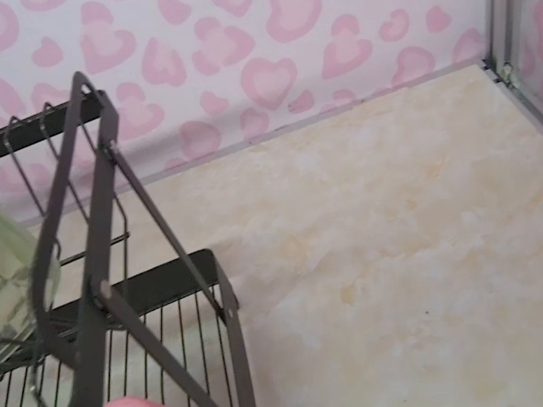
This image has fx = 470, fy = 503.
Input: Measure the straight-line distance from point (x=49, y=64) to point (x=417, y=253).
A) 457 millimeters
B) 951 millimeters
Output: A) 457 millimeters
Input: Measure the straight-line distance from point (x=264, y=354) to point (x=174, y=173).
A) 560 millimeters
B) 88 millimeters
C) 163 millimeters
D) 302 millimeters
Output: D) 302 millimeters
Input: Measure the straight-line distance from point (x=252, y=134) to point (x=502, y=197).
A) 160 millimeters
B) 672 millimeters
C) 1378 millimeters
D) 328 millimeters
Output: D) 328 millimeters
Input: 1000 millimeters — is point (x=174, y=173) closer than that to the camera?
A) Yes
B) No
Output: A) Yes
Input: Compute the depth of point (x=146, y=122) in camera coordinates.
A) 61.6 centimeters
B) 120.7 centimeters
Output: A) 61.6 centimeters
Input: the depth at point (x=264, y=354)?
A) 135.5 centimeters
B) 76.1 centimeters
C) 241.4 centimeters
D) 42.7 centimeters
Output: D) 42.7 centimeters
